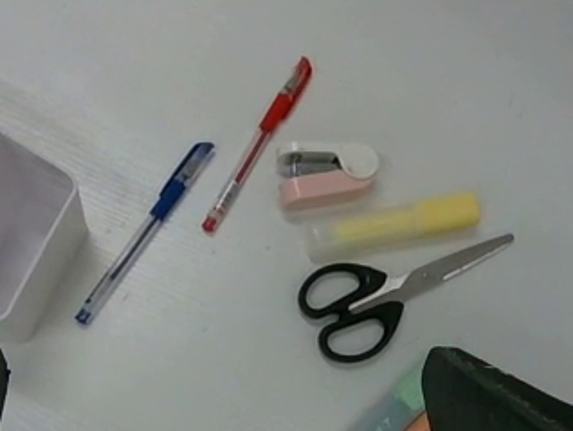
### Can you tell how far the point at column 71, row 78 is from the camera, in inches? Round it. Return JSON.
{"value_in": 19}

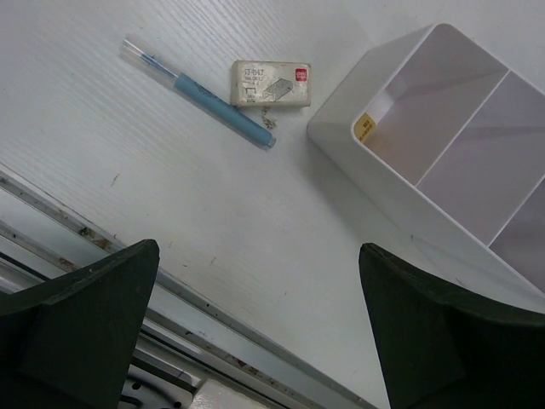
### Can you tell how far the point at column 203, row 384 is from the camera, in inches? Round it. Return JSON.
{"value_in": 11}

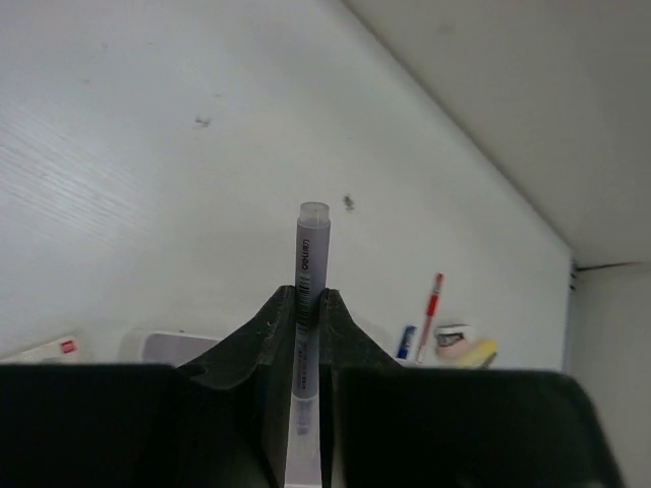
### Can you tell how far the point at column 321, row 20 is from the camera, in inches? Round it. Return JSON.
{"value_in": 20}

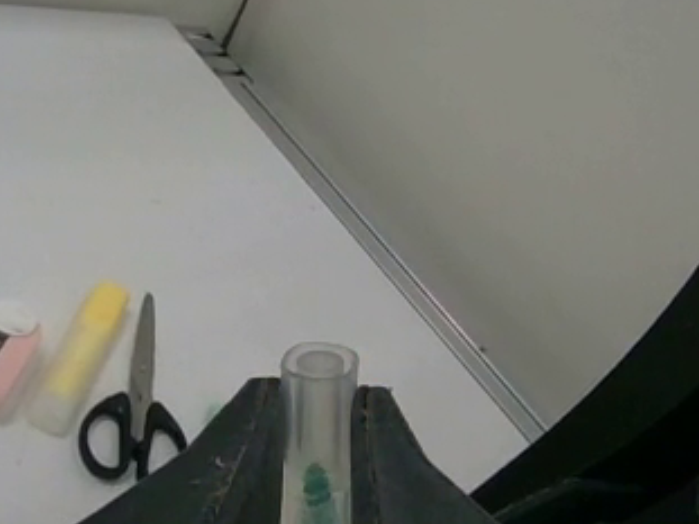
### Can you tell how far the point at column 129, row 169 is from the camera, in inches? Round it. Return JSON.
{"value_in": 27}

